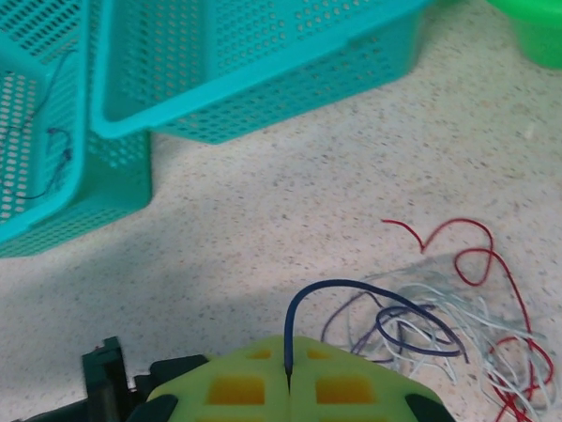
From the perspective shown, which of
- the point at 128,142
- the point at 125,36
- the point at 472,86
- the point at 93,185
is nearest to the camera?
the point at 472,86

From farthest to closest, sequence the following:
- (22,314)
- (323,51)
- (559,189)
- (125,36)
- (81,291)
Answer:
(22,314) → (81,291) → (125,36) → (559,189) → (323,51)

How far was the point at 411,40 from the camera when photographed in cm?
23.1

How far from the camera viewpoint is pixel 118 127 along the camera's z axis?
0.261m

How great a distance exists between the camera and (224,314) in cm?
30.1

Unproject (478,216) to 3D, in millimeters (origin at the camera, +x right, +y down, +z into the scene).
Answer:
(127, 4, 235)

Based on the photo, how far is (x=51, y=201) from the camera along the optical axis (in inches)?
10.74

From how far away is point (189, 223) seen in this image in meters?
0.345

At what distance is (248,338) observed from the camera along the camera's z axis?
28.5cm

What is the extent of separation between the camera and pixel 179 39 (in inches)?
14.40

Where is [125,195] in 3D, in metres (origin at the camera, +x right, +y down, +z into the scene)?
(-0.143, -0.014, 0.338)

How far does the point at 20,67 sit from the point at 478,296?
24.43 inches

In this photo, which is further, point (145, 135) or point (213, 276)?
point (145, 135)

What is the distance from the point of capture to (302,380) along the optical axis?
6.8 cm

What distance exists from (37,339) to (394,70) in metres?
0.448

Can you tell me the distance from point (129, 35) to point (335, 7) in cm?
18.4

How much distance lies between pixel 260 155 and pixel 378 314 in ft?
0.551

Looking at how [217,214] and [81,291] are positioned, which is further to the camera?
[81,291]

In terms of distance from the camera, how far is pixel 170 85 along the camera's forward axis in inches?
13.39

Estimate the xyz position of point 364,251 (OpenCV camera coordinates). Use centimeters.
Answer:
(6.0, 2.9, 26.2)

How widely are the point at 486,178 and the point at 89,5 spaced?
1.174ft

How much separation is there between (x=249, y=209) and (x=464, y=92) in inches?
7.41

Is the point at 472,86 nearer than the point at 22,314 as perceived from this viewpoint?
Yes
